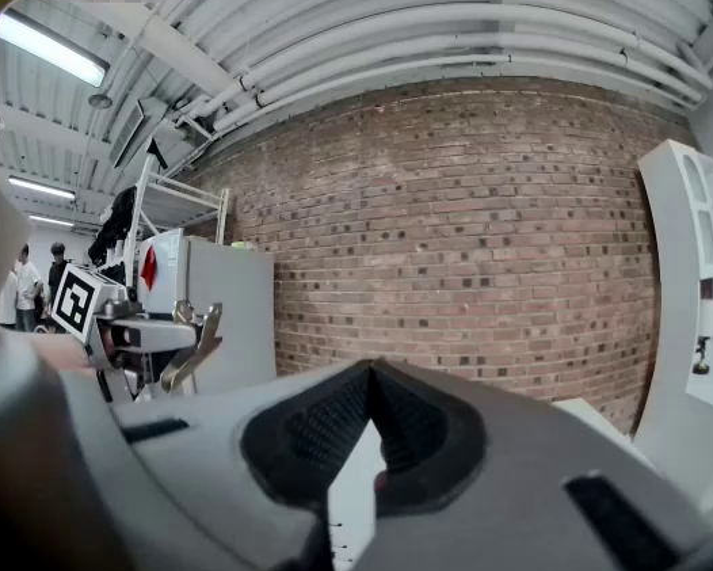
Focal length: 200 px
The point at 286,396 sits 7.8 cm from the camera.
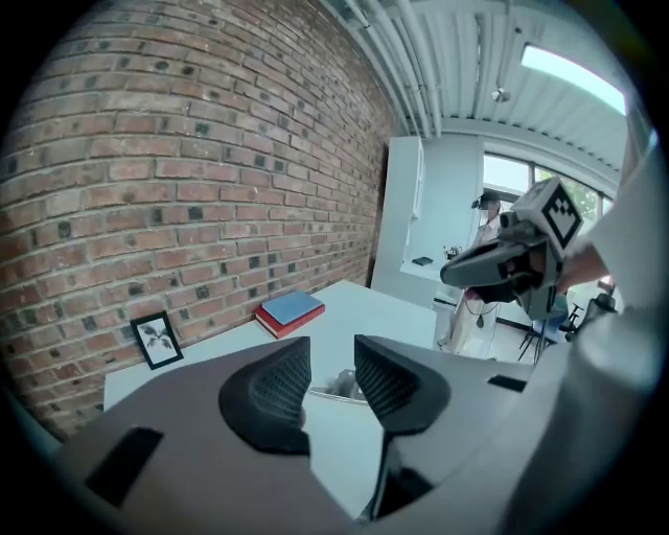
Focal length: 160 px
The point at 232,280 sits 47.9 cm from the camera.
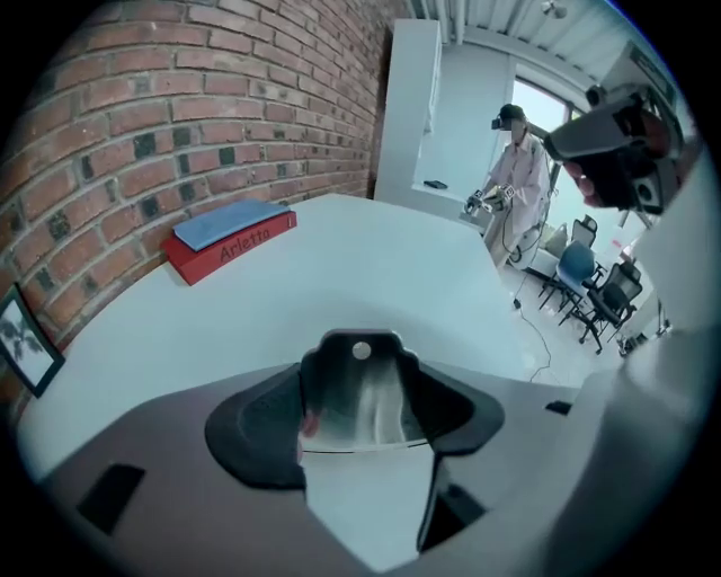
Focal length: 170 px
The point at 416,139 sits 79.4 cm from the camera.
